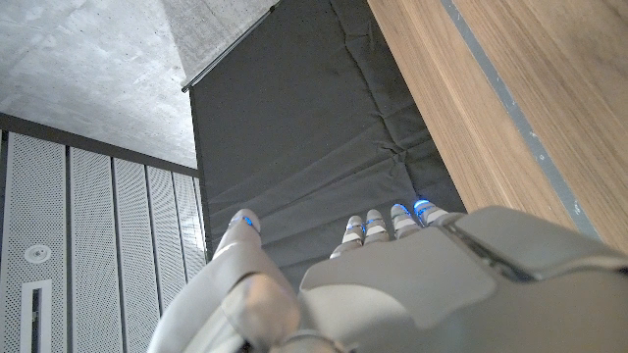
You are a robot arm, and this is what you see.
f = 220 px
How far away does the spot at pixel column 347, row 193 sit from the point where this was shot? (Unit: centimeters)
around 66 cm
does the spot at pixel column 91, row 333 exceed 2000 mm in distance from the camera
no
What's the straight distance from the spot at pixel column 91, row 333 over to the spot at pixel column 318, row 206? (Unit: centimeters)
around 125 cm
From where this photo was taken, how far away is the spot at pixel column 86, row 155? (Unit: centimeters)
around 125 cm
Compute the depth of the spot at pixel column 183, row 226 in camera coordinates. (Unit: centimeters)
around 169 cm
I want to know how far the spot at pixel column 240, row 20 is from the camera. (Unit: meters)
around 0.95 m
